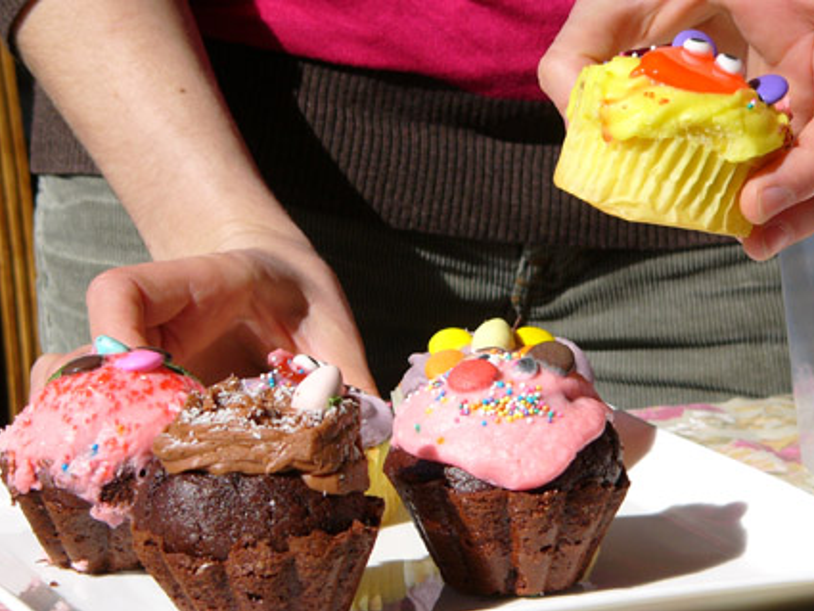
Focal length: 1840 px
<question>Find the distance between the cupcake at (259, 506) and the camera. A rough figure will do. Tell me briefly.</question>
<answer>Close to 50 cm.</answer>
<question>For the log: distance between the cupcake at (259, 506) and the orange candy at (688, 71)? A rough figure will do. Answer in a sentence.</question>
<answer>They're about 18 cm apart.</answer>
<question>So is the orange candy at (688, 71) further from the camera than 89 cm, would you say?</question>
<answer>no</answer>
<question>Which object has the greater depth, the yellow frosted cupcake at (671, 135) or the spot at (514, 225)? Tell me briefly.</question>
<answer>The spot at (514, 225), by depth.</answer>
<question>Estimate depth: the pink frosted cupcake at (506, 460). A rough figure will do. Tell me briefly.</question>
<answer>54 cm.</answer>
